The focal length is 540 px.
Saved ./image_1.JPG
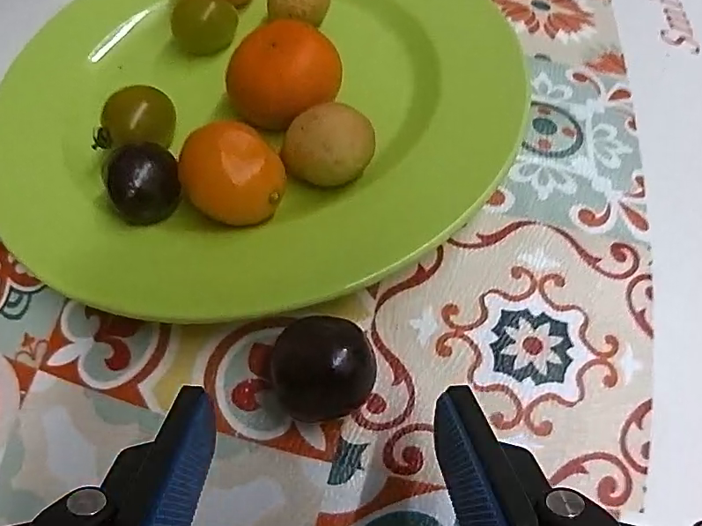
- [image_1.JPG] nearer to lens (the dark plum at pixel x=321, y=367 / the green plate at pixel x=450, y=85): The dark plum.
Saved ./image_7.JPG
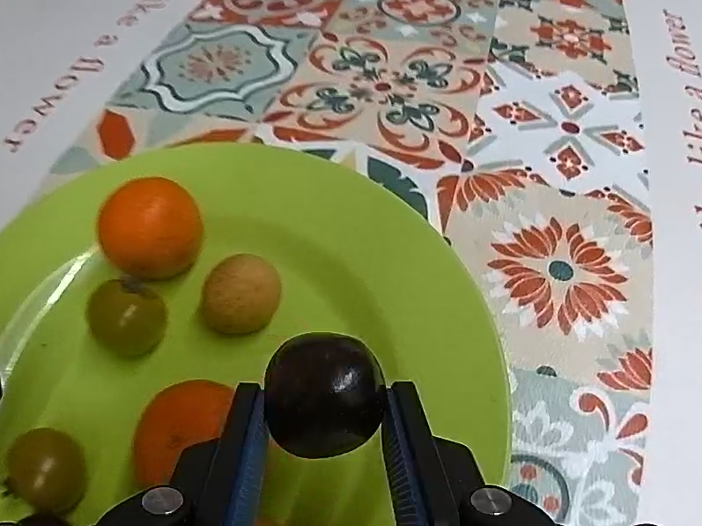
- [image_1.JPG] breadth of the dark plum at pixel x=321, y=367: 1.1 in.
